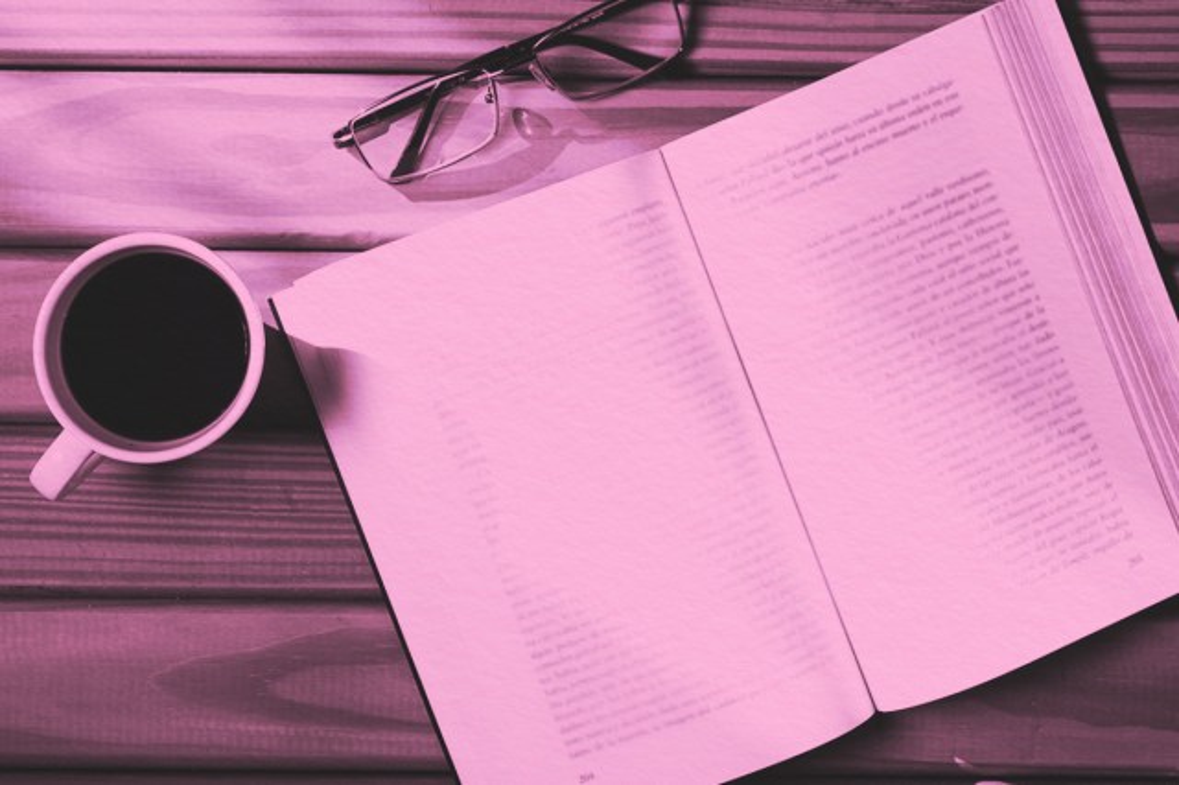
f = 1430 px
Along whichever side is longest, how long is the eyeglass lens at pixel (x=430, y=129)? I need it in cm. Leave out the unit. 5.3
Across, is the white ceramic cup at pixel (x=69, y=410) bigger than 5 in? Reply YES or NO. NO
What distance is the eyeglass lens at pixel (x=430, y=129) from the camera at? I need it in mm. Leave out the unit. 540
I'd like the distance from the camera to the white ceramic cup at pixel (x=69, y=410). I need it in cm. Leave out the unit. 47.1
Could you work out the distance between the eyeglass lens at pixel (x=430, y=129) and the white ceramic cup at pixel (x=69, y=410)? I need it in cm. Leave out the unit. 16.8
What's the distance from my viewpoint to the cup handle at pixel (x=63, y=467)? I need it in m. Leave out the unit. 0.478
